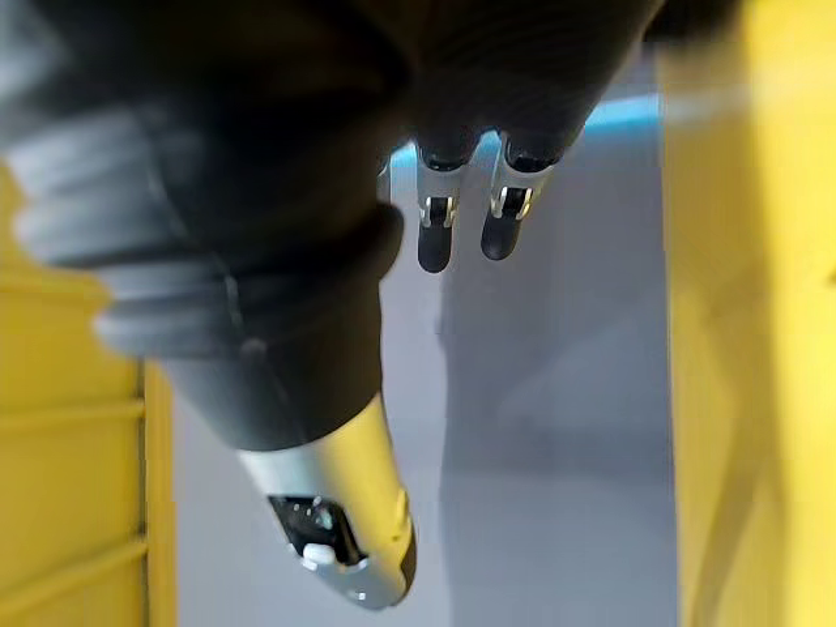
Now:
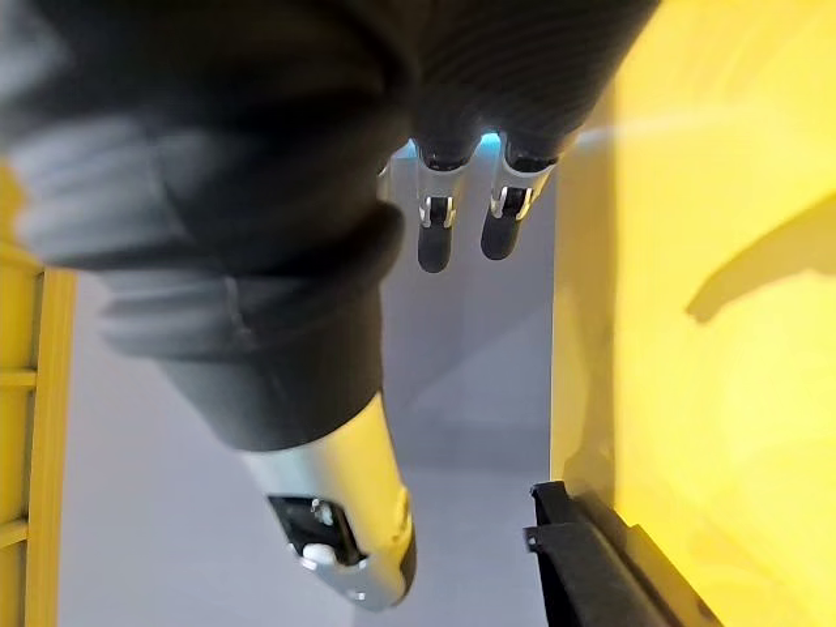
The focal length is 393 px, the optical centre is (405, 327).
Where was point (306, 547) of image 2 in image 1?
on the gripper
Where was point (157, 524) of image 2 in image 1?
[260, 531]
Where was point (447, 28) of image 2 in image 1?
on the gripper
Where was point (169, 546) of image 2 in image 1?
[272, 552]
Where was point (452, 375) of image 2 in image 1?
[540, 377]
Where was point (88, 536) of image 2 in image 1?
[201, 541]
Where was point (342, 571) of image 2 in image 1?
on the gripper
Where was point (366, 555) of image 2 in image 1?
on the gripper
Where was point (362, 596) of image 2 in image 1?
on the gripper
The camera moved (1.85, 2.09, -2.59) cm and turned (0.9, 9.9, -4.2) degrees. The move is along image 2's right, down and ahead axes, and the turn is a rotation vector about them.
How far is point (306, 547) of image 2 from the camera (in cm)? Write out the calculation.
Same point in image 1: it moves with the camera, so can't triangulate
Estimated depth ~ 10.8 cm
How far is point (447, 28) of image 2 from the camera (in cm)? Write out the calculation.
Same point in image 1: it moves with the camera, so can't triangulate
Estimated depth ~ 6.6 cm
